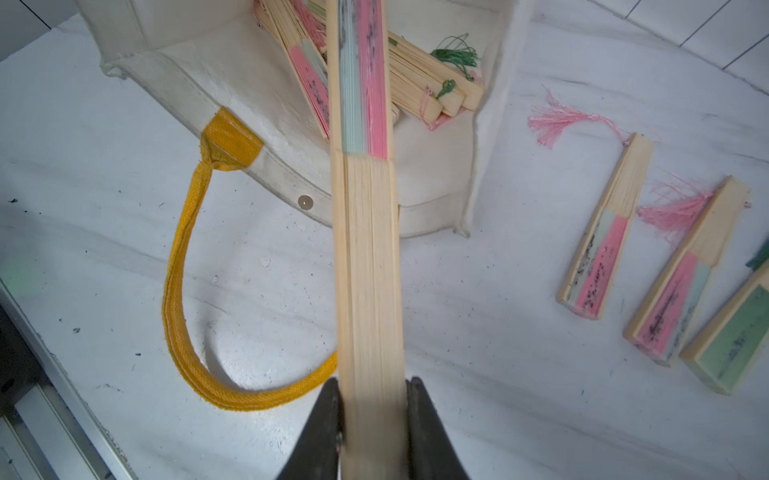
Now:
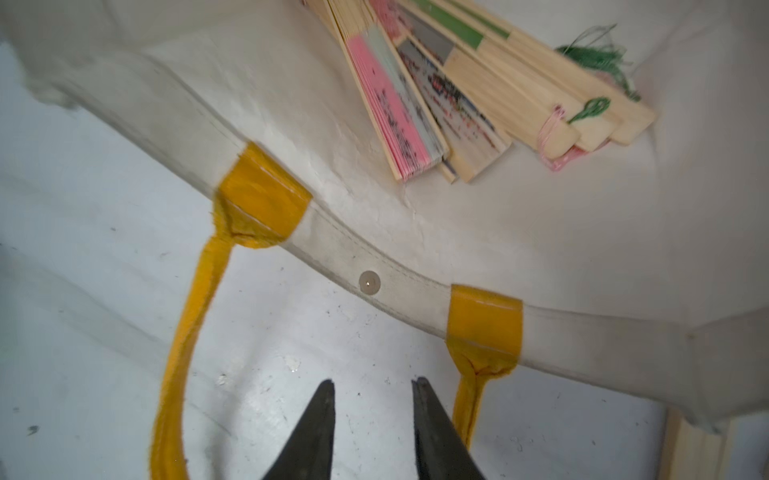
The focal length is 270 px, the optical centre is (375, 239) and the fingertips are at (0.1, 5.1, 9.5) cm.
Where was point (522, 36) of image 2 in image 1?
[405, 43]
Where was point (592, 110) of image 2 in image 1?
[447, 88]
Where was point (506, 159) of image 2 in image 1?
[401, 125]
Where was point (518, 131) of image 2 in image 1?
[406, 105]
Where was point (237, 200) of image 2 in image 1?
[215, 139]
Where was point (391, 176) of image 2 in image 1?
[321, 137]
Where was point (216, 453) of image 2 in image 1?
[215, 324]
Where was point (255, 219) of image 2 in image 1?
[226, 152]
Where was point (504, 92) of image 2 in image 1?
[394, 80]
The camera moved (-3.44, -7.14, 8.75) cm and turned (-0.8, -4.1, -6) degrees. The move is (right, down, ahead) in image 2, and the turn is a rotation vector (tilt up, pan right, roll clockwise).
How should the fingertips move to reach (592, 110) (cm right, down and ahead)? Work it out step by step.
In image 1: (447, 88)
Lens distortion: small
Without the rotation = (447, 88) rotated by (0.8, 4.1, 6) degrees = (485, 89)
Disparity in x = 485 - 592 = -107 px
Pixels from centre = 485 - 375 = 110 px
Depth = (focal length · move right - pixels from centre · move ahead) / disparity = (270 · (-3.44) - 110 · 8.75) / (-107) = (-928.8 - 962.5) / (-107) = -1891.3 / (-107) = 17.7 cm
Right of the camera ≈ 14.3 cm
Down from the camera ≈ -8.0 cm
From the fingertips = (right, down, depth) - fingertips = (14.3, -8.0, 17.7) - (0.1, 5.1, 9.5) = (14.2, -13.1, 8.2) cm
Between the fingers? no
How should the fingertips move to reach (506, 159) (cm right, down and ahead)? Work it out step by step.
In image 1: (401, 125)
Lens distortion: small
Without the rotation = (401, 125) rotated by (0.8, 4.1, 6) degrees = (433, 124)
Disparity in x = 433 - 506 = -73 px
Pixels from centre = 433 - 375 = 58 px
Depth = (focal length · move right - pixels from centre · move ahead) / disparity = (270 · (-3.44) - 58 · 8.75) / (-73) = (-928.8 - 507.5) / (-73) = -1436.3 / (-73) = 19.7 cm
Right of the camera ≈ 9.6 cm
Down from the camera ≈ -5.5 cm
From the fingertips = (right, down, depth) - fingertips = (9.6, -5.5, 19.7) - (0.1, 5.1, 9.5) = (9.5, -10.6, 10.2) cm
Between the fingers? no
